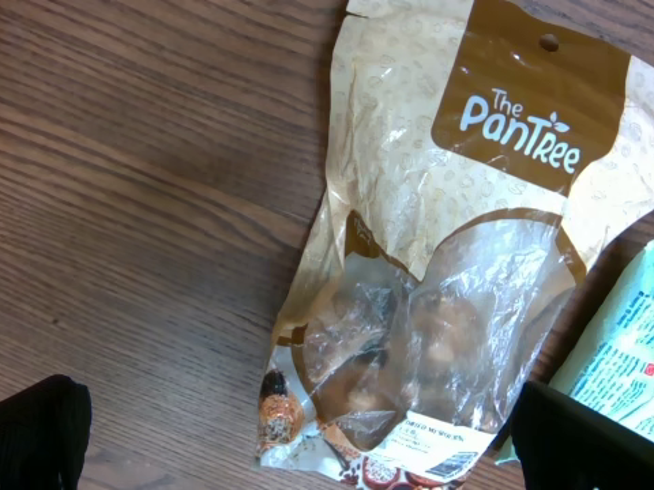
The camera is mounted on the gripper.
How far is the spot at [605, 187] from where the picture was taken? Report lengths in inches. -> I'd estimate 7 in.
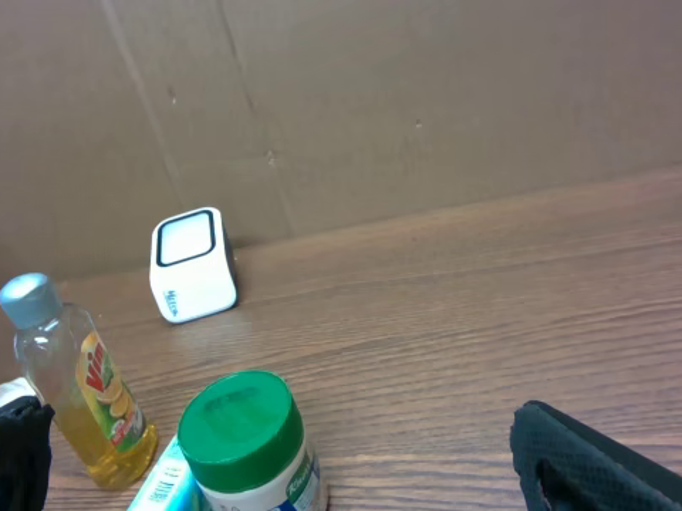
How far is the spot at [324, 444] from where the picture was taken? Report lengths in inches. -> I'd estimate 13 in.
